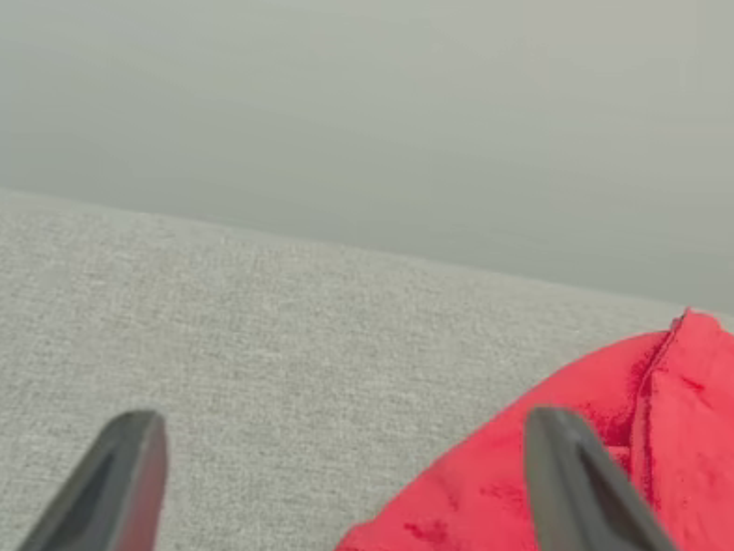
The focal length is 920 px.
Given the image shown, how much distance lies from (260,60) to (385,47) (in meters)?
0.085

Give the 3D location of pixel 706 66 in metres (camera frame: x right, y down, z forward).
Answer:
(0.222, -0.137, 0.632)

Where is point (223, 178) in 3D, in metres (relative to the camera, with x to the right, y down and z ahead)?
(-0.106, -0.071, 0.675)

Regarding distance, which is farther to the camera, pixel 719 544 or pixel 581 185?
pixel 581 185

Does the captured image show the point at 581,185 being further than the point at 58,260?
Yes

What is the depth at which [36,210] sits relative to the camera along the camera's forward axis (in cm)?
41.0

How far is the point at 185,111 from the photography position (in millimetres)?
652

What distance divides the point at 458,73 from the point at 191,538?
458mm

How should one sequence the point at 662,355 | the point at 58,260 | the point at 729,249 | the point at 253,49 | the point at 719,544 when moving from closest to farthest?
the point at 719,544, the point at 662,355, the point at 58,260, the point at 253,49, the point at 729,249

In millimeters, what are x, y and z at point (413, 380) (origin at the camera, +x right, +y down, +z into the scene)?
(17, 38, 336)

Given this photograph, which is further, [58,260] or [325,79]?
[325,79]

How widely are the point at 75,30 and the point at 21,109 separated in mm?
73

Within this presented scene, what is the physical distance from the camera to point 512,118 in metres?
0.651

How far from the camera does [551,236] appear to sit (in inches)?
27.27

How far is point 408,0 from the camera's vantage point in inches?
24.15

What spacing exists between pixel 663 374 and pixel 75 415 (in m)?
0.194

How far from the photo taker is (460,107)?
648 mm

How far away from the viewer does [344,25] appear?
24.50 inches

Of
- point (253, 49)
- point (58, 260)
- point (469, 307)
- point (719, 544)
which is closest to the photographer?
point (719, 544)

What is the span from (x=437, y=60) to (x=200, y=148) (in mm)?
177

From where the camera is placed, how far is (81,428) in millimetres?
270

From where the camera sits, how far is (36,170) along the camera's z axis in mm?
674
